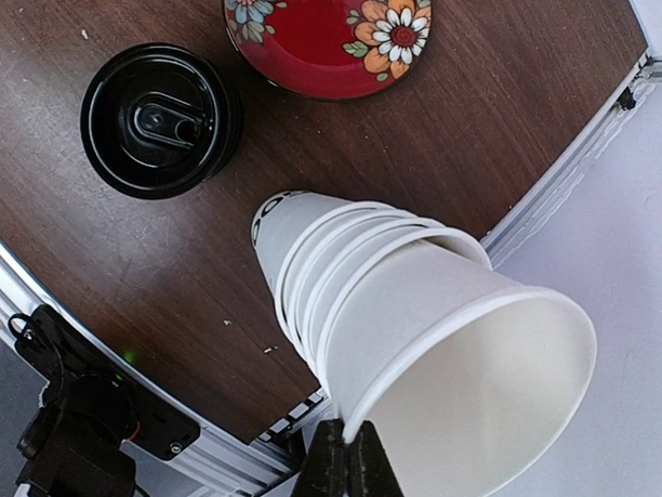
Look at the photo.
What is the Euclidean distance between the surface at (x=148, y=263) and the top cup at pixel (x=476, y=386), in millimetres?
roughly 250 millimetres
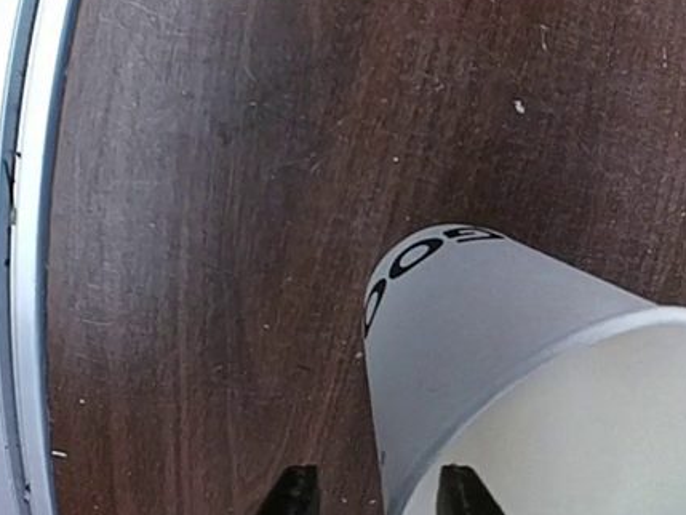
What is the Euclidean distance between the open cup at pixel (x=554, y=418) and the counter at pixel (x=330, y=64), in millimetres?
roughly 133 millimetres
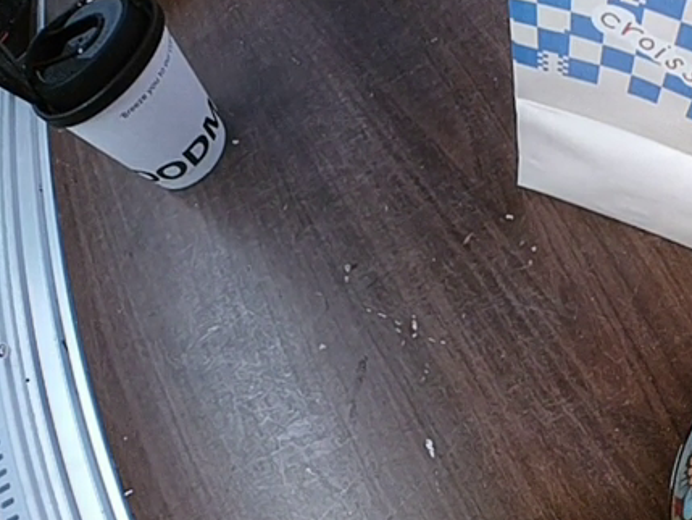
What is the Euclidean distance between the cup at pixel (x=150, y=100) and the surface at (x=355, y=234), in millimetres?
roughly 134 millimetres
